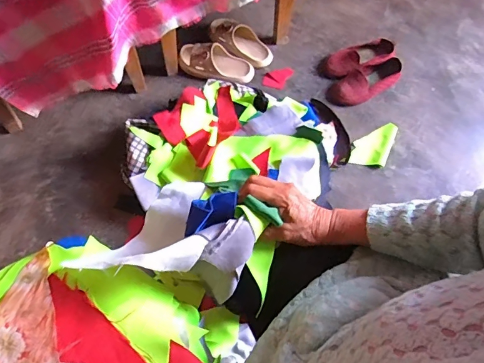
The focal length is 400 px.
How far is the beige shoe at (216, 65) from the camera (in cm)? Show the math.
Edges: (178, 58), (254, 68)
True size across the view: about 21.8 cm
Size in the image = sqrt((254 - 178)^2 + (68 - 58)^2) = 77 px
Depth = focal length * true size / size in the image = 400 * 21.8 / 77 = 113.2 cm
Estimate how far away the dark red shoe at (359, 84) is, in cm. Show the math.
Edges: (329, 102), (401, 61)
True size across the view: about 23.5 cm
Size in the image = sqrt((401 - 329)^2 + (102 - 61)^2) = 83 px
Depth = focal length * true size / size in the image = 400 * 23.5 / 83 = 113.3 cm
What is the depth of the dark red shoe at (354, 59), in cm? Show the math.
Edges: (318, 72), (394, 44)
True size across the view: about 23.8 cm
Size in the image = sqrt((394 - 318)^2 + (72 - 44)^2) = 81 px
Depth = focal length * true size / size in the image = 400 * 23.8 / 81 = 117.5 cm
